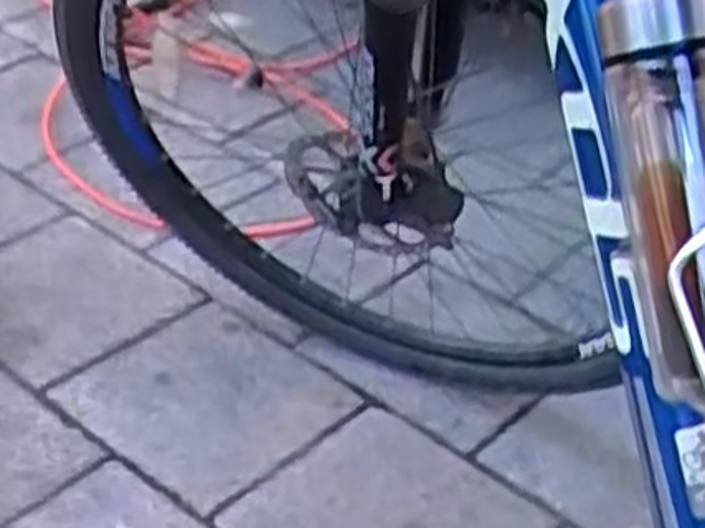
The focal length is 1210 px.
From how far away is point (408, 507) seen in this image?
118.7 cm

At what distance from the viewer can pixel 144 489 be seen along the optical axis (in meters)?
1.170

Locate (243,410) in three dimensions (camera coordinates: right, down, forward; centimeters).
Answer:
(-11.5, 15.5, 128.2)

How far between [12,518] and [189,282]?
1.279 feet

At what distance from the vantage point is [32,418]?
47.92 inches

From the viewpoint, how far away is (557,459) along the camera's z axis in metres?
1.263

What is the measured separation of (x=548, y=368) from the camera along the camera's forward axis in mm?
1260

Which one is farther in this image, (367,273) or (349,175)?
(367,273)

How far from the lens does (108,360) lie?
1304 mm

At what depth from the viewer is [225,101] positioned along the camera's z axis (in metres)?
1.818

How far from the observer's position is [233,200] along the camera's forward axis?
61.57 inches

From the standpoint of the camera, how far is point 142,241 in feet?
4.985

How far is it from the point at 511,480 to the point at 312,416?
21.8 centimetres

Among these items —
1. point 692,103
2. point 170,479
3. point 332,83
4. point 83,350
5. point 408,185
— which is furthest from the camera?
point 332,83

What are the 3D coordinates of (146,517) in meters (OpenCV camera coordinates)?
(-0.192, 0.236, 1.130)

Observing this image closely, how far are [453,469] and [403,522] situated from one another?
9.2 cm

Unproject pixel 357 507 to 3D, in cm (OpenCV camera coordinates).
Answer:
(0.5, 24.4, 120.6)

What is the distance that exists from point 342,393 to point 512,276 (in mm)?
337

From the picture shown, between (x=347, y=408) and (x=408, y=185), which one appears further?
(x=347, y=408)

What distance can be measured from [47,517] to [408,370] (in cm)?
42.4

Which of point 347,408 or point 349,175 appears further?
point 347,408

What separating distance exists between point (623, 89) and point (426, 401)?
2.464ft

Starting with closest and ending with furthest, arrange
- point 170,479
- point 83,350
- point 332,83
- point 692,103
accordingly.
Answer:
point 692,103
point 170,479
point 83,350
point 332,83
